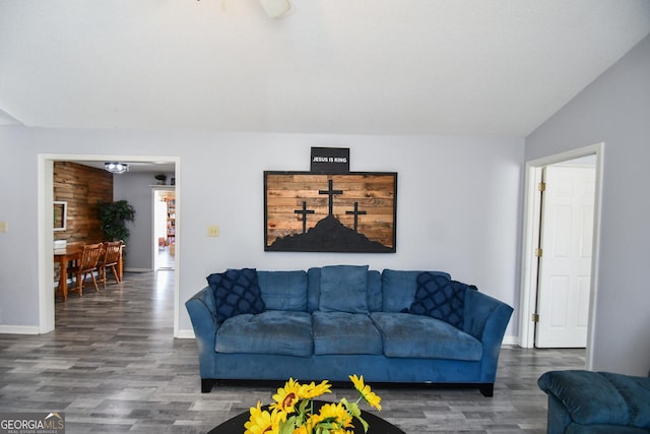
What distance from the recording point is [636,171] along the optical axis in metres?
2.26

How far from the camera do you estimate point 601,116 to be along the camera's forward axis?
258 centimetres

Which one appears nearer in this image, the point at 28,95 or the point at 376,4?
the point at 376,4

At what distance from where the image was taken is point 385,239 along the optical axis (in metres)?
3.57

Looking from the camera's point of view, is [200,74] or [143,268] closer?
[200,74]

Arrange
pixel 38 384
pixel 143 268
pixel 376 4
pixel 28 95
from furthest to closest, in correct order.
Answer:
pixel 143 268
pixel 28 95
pixel 38 384
pixel 376 4

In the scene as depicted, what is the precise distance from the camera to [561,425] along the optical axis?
5.44 ft

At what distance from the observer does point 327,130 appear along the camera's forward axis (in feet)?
11.5

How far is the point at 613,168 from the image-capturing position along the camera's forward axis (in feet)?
7.99

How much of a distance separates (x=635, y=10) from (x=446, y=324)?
8.76 ft

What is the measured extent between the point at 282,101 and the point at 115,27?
1.39 metres

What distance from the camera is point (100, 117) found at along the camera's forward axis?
3342 millimetres

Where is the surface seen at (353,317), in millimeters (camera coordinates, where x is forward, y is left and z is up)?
(2895, -269, -933)

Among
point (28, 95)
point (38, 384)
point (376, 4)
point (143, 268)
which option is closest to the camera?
point (376, 4)

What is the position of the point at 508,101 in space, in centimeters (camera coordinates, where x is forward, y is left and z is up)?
(302, -177, 112)

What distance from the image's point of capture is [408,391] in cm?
260

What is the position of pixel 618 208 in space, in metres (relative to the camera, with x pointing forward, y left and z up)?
(2.39, -2.24, 0.06)

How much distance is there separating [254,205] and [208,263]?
850 mm

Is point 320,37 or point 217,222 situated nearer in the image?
point 320,37

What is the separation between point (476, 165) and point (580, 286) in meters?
1.77

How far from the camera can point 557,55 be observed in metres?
2.49

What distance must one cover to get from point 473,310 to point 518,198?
1.67 metres

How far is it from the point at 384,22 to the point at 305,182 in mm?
1768
